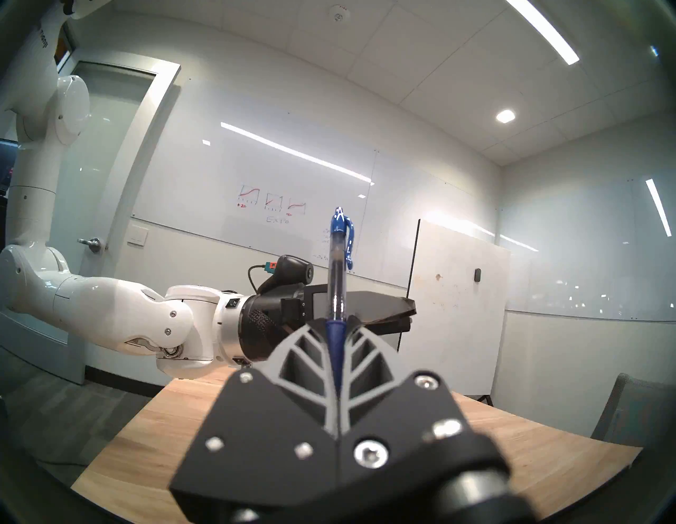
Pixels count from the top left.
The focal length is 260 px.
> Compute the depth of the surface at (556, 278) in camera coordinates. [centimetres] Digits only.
213.8
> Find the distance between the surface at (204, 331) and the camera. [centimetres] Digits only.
27.3
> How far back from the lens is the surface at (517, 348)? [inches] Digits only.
91.4
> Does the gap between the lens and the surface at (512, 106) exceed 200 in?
no
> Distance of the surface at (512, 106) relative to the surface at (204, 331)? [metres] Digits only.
2.965
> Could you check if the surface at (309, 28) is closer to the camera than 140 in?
yes
